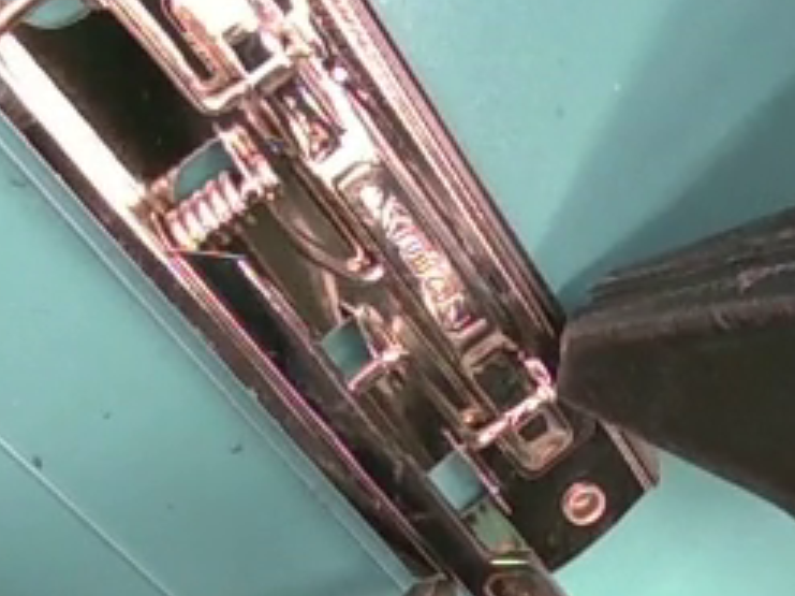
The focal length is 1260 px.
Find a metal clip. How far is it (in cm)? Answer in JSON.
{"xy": [291, 204], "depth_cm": 12.6}
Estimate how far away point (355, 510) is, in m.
0.146
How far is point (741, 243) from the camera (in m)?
0.130
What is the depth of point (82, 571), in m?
0.139
